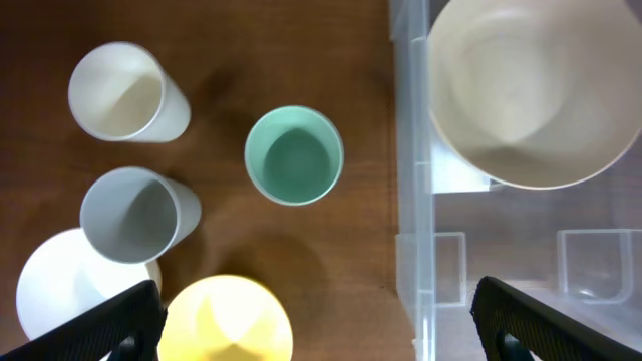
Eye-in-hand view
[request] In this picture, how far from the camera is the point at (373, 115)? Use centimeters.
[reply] about 34.4 cm
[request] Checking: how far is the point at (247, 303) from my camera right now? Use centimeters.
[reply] about 33.2 cm
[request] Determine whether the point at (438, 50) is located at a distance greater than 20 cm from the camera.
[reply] yes
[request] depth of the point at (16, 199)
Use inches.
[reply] about 13.2 in
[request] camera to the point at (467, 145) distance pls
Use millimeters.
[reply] about 329 mm
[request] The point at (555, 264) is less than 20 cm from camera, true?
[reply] no
